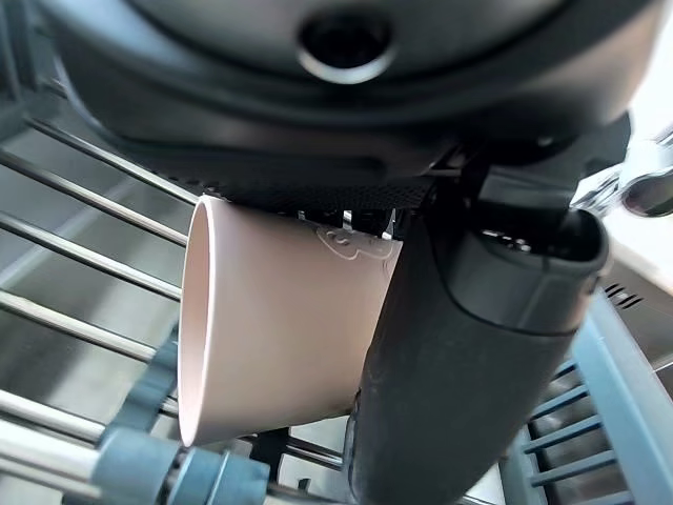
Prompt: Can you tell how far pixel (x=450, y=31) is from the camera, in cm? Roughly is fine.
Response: Around 4 centimeters.

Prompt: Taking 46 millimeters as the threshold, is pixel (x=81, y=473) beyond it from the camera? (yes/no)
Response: yes

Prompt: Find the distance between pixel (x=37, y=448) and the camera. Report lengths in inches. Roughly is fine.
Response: I'd say 4 inches.

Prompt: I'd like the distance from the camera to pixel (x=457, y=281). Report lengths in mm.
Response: It's about 64 millimeters away.

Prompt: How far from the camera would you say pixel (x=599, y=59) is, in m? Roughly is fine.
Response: Its depth is about 0.04 meters.

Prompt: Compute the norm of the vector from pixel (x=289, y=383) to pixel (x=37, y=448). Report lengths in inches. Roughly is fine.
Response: Just about 3 inches.

